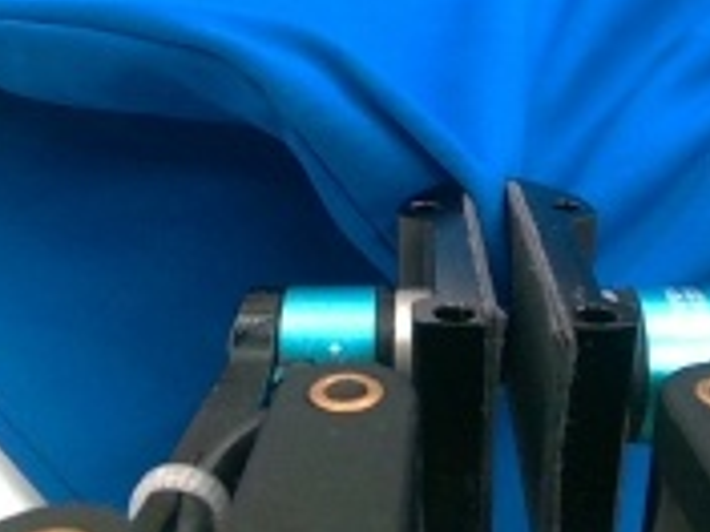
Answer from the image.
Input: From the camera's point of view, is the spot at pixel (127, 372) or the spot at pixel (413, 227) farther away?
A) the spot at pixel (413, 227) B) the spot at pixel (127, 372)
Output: B)
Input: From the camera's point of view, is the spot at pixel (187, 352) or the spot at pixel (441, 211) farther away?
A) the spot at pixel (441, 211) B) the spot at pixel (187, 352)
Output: B)
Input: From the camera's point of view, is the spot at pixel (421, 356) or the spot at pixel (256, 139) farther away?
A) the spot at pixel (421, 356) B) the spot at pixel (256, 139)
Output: B)
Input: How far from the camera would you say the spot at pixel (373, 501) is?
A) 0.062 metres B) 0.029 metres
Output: A)
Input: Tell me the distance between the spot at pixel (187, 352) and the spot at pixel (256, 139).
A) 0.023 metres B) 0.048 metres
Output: B)
